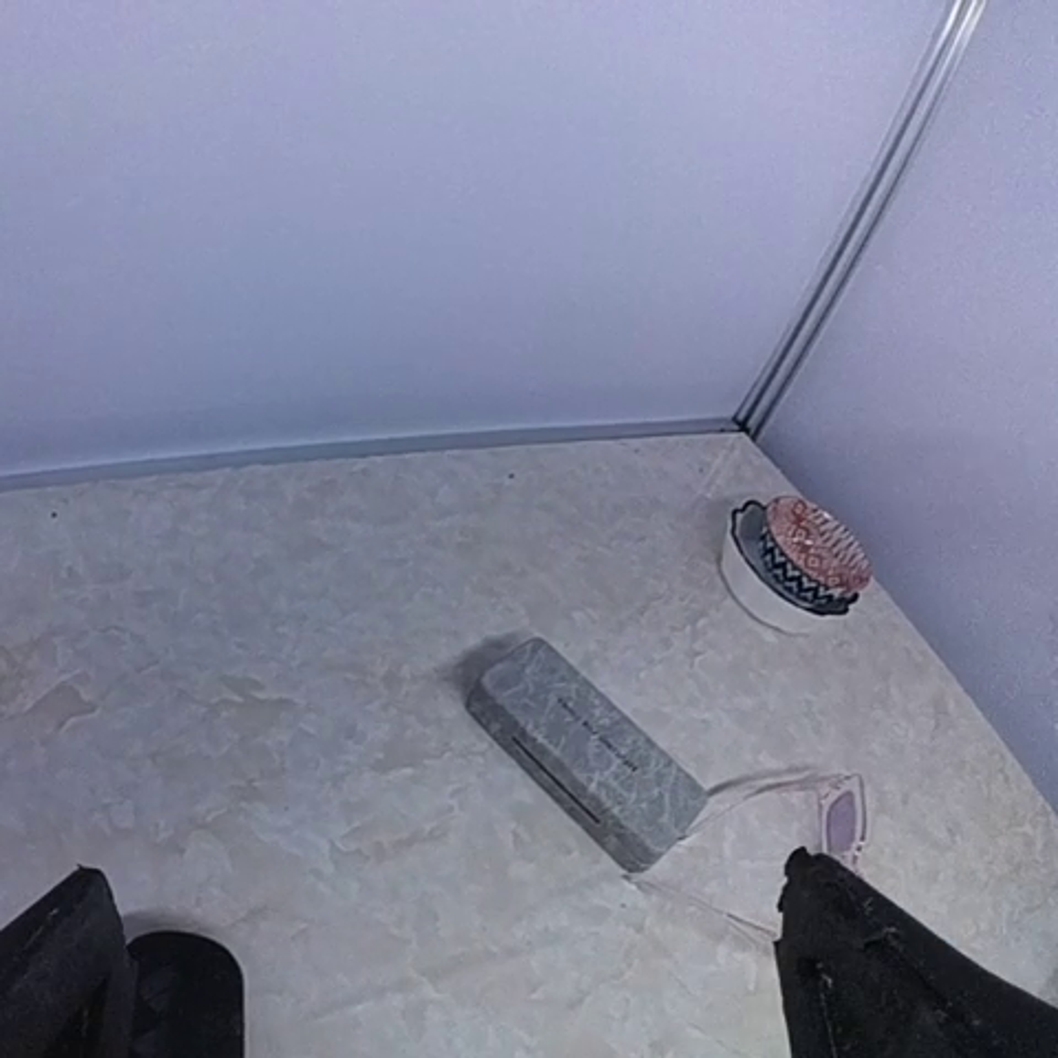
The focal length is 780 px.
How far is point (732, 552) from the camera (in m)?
0.658
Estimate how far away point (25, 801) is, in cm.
36.6
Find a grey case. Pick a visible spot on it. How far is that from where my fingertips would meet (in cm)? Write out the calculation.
Where the fingertips would meet: pixel (452, 915), depth ≈ 9.4 cm
Grey case: pixel (580, 748), depth ≈ 45.7 cm
Forward = object depth − fingertip depth = 45.7 − 9.4 = 36.3 cm
Right of the fingertips ≈ 8.2 cm
Down from the fingertips ≈ 8.2 cm
Straight-line distance = √(forward² + right² + down²) = √(36.3² + 8.2² + 8.2²) = 38.1 cm
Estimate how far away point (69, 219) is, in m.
0.440
